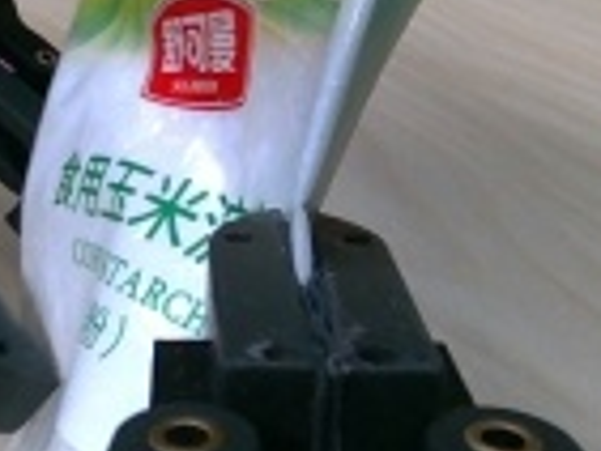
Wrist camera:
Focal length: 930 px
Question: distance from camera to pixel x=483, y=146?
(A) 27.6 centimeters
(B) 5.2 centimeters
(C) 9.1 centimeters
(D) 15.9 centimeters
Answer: A

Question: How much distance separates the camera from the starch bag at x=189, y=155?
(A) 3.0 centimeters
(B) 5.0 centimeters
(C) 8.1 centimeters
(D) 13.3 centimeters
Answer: D

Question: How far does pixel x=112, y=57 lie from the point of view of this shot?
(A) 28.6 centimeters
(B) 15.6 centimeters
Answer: B

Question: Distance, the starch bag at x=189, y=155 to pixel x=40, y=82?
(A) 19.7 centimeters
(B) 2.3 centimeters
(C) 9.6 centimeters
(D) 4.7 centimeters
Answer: C

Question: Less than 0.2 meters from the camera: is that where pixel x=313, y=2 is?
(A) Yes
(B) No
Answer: A

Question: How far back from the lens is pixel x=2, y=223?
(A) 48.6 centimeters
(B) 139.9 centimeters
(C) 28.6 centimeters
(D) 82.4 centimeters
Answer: C

